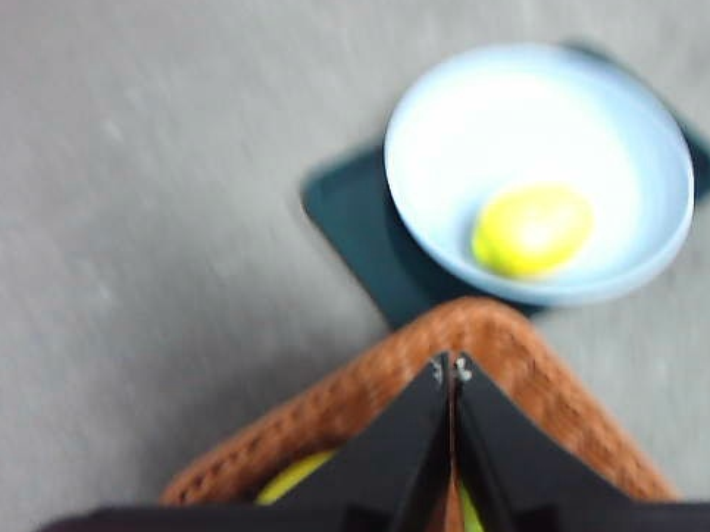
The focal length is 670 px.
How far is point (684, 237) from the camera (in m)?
0.460
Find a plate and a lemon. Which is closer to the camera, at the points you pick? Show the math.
Plate: at (456, 135), depth ≈ 48.0 cm
Lemon: at (532, 227), depth ≈ 38.0 cm
Depths: 38.0 < 48.0
Closer: lemon
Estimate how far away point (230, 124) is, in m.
0.482
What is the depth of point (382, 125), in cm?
49.4
